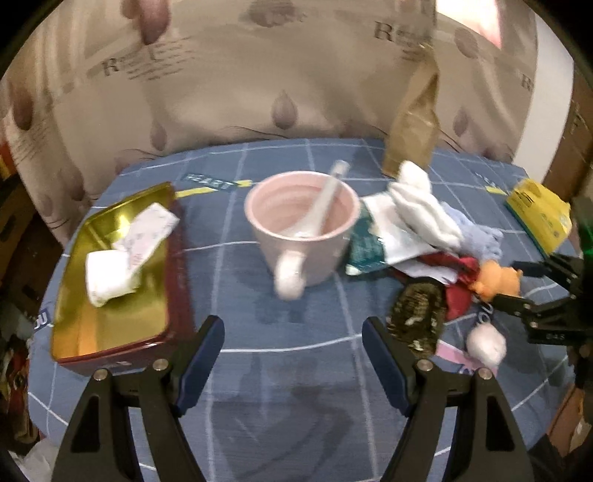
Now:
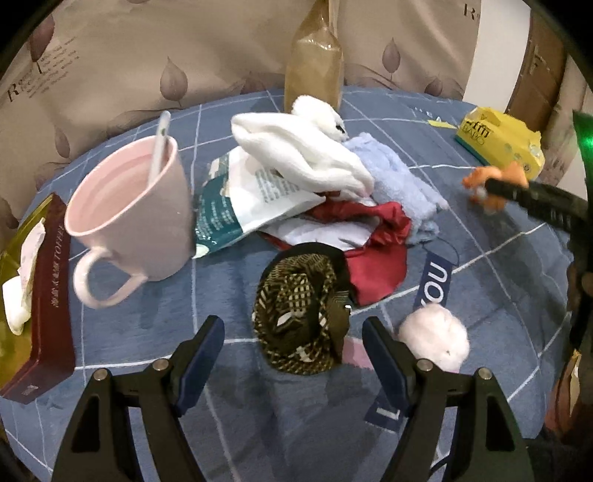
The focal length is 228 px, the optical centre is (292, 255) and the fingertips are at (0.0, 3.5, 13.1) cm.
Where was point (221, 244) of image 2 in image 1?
[370, 269]
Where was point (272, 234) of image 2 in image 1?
[395, 267]
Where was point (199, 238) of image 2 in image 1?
[352, 261]
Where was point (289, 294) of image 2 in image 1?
[415, 306]
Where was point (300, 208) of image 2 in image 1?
[420, 254]
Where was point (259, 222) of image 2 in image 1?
[397, 258]
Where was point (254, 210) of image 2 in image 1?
[395, 249]
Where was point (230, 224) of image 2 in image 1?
[377, 256]
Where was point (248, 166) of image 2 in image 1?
[390, 217]
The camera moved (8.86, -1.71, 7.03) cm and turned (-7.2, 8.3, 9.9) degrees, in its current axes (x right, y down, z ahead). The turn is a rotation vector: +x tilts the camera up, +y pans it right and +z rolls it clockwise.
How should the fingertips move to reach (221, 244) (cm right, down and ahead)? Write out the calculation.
Same point in image 1: (370, 269)
Lens distortion: small
Without the rotation = (370, 269) rotated by (7.2, -8.3, -9.9) degrees = (334, 230)
Shift in x = 334 − 221 = 113 px
Pixels from centre = 334 − 292 = 42 px
Depth = (focal length × move right − pixels from centre × move ahead) / shift = (228 × 8.86 − 42 × 7.03) / 113 = (2020.08 − 295.26) / 113 = 1724.82 / 113 = 15.3 cm
Right of the camera ≈ -4.9 cm
Down from the camera ≈ -0.8 cm
From the fingertips = (right, down, depth) − fingertips = (-4.9, -0.8, 15.3) − (0.0, 3.5, 13.1) = (-4.9, -4.3, 2.2) cm
Between the fingers? no
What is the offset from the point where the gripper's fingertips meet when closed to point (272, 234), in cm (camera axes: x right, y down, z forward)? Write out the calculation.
Same point in image 1: (395, 267)
Lens distortion: too large to triangulate
Estimated depth ≈ 16.3 cm
Right of the camera = (x − centre x) × depth / focal length = (272 − 292) × 16.3 / 228 = -1.4 cm
Down from the camera = (y − centre y) × depth / focal length = (234 − 255) × 16.3 / 228 = -1.5 cm
From the fingertips = (right, down, depth) − fingertips = (-1.4, -1.5, 16.3) − (0.0, 3.5, 13.1) = (-1.4, -5.0, 3.2) cm
Between the fingers? no
